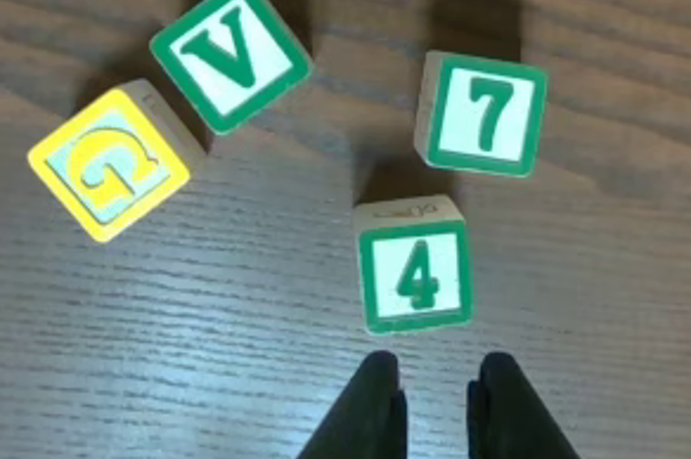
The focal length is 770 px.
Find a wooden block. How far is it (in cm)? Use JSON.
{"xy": [124, 154], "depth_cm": 19.5}
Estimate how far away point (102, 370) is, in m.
0.23
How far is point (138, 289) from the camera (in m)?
0.23
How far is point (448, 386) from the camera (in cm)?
24.7
